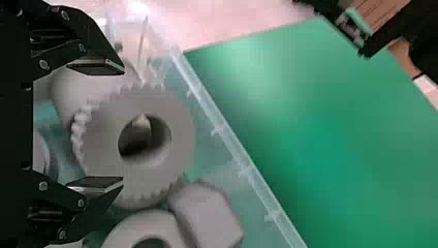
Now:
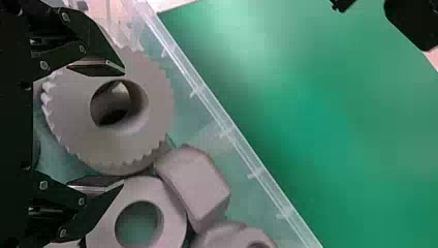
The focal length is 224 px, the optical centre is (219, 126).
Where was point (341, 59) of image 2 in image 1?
[352, 102]
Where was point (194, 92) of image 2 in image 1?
[216, 130]
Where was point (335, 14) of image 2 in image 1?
[345, 61]
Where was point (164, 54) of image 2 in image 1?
[190, 93]
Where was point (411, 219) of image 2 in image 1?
out of view
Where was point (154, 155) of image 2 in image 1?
[171, 189]
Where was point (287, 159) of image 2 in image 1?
[300, 201]
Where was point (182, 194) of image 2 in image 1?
[195, 232]
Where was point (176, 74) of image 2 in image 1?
[199, 112]
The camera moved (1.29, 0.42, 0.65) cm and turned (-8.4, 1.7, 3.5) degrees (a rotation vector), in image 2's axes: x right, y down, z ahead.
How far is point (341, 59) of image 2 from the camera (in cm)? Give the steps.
Same point in image 1: (352, 102)
Lens distortion: small
Without the rotation = (352, 102) rotated by (8.4, -1.7, -3.5) degrees = (344, 61)
Parallax in x = 344 - 341 = 3 px, too small to triangulate
Depth by eye ≈ 52.8 cm
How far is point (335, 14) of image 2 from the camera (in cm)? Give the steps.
Same point in image 1: (345, 61)
Lens distortion: small
Without the rotation = (345, 61) rotated by (8.4, -1.7, -3.5) degrees = (338, 17)
Parallax in x = 338 - 335 = 3 px, too small to triangulate
Depth by eye ≈ 56.1 cm
